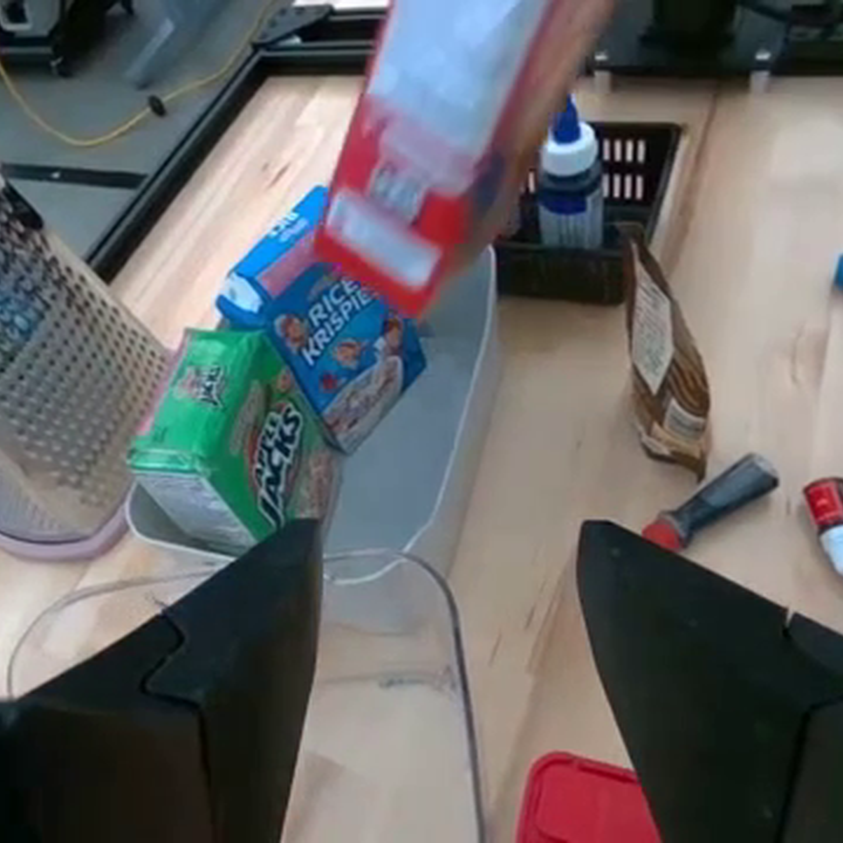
[request] How far vertically does the red cereal box @ <476, 66> sit from the gripper's forward line, in the gripper's own frame?
A. 3 in up B. 3 in down
[reply] A
[request] The green cereal box @ <230, 455>: left or right of the hand?
A. left B. right
[reply] A
[request] Camera view: the red cereal box @ <476, 66> left or right of the gripper?
A. left B. right
[reply] B
[request] Determine the axial distance between the fingertips and the green cereal box @ <230, 455>.
A. 2 in B. 7 in C. 1 in D. 4 in
[reply] B
[request] tcp to the red cereal box @ <476, 66> along the approach axis, how far
A. 5 in B. 8 in C. 3 in D. 12 in
[reply] A
